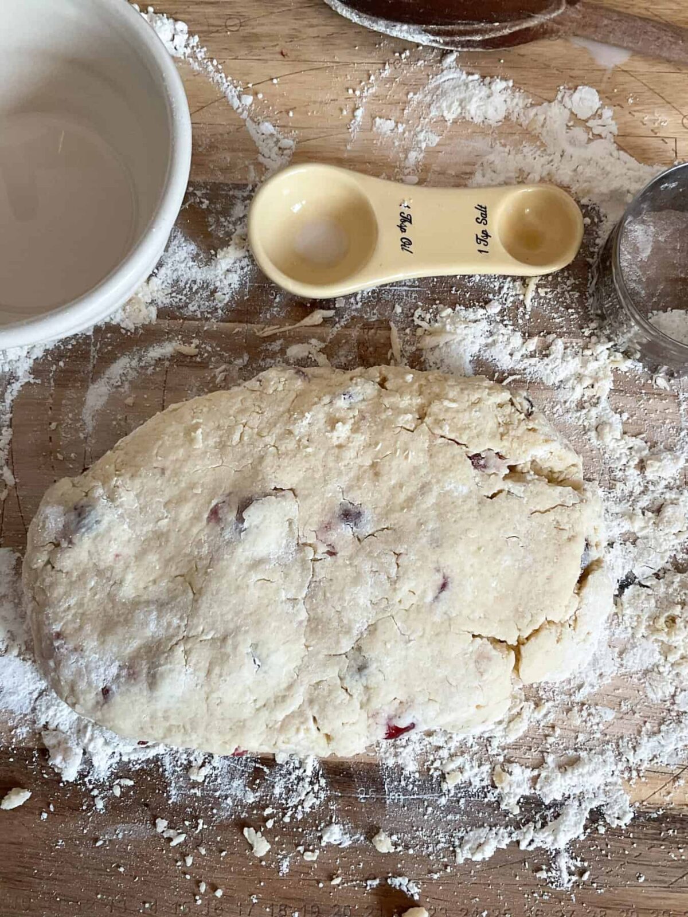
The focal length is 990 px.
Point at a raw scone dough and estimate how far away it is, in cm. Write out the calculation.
Pixel: (317, 564)
Opposite edges: (28, 605), (597, 527)
Size in pixels = sqrt((597 - 28)^2 + (605 - 527)^2) = 574 px
Physical size ≈ 17.5 cm
Depth = focal length * physical size / size in pixels = 990 * 17.5 / 574 = 30.2 cm
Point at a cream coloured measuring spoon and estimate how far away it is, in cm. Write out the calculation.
Pixel: (403, 231)
Opposite edges: (249, 231), (582, 231)
Size in pixels = 582 - 249 = 333 px
Physical size ≈ 11.3 cm
Depth = focal length * physical size / size in pixels = 990 * 11.3 / 333 = 33.6 cm
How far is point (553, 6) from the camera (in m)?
0.353
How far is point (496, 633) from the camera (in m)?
0.304
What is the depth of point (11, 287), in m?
0.331
